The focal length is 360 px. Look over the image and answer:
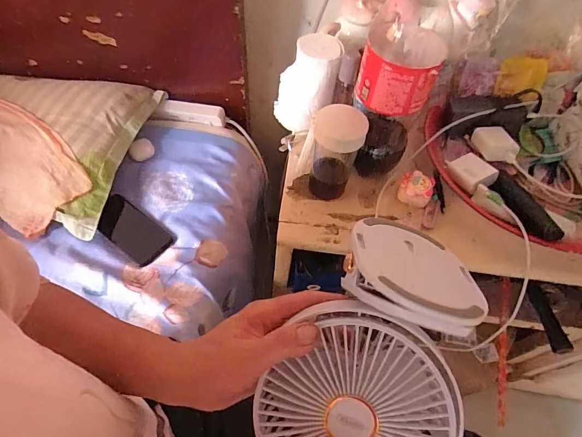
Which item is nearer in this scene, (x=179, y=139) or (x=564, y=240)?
(x=564, y=240)

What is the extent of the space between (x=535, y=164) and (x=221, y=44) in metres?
0.61

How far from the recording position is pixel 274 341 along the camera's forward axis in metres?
0.27

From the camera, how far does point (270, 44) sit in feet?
2.46

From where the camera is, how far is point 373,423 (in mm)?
267

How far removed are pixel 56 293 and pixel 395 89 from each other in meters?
0.45

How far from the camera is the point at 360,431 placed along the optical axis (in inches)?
10.54

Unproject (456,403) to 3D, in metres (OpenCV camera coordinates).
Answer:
(0.122, 0.137, 0.270)

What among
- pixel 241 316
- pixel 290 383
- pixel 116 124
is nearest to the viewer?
pixel 290 383

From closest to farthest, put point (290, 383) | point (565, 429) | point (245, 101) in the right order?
1. point (290, 383)
2. point (245, 101)
3. point (565, 429)

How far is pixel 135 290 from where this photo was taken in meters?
0.61

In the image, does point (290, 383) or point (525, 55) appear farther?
point (525, 55)

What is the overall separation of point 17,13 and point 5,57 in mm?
118

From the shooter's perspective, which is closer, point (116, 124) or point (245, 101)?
point (116, 124)

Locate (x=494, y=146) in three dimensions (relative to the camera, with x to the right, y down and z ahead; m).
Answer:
(0.342, -0.122, 0.614)

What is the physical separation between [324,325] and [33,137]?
66.3 centimetres

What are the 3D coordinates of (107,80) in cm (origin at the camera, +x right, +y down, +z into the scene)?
(-37.7, -28.5, 75.1)

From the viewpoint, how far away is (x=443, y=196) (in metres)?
0.59

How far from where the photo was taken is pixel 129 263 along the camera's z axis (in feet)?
2.10

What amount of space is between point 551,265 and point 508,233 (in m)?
0.08

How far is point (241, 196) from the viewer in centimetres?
75.6

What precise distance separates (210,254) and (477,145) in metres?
0.51

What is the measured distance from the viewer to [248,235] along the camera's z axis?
771mm
